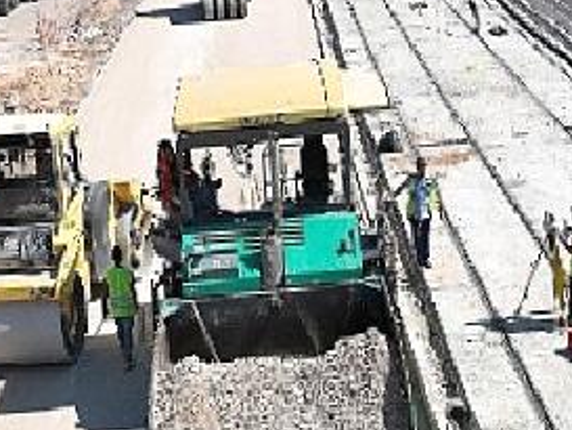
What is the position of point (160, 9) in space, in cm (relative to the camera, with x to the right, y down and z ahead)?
(-393, -642, 4624)

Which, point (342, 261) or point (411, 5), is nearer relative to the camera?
point (342, 261)

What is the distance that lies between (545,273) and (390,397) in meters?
5.90

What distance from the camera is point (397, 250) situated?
19.5m

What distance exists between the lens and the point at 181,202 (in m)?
15.8

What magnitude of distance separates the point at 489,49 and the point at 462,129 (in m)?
8.31

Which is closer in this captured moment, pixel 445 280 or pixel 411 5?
pixel 445 280

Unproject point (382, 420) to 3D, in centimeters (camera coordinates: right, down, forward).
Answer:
(87, 184, 1329)

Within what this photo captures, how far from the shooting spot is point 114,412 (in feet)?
51.1

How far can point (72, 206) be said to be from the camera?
18152 millimetres

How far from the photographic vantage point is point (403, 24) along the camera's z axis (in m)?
39.1

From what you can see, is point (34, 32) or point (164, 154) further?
point (34, 32)

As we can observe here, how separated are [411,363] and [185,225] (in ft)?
9.23

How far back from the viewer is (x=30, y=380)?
16.5m

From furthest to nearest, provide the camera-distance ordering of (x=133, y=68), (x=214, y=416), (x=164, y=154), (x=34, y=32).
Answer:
(x=34, y=32) > (x=133, y=68) > (x=164, y=154) > (x=214, y=416)

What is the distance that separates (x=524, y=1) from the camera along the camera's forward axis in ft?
141

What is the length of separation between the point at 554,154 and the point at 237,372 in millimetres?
11717

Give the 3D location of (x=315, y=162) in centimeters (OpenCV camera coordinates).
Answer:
(32, -57, 1597)

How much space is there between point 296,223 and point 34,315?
3.19 m

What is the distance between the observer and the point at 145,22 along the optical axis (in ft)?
144

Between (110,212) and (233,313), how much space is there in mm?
4146

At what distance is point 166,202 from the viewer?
53.2ft

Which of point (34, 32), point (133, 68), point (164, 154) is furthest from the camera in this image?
point (34, 32)
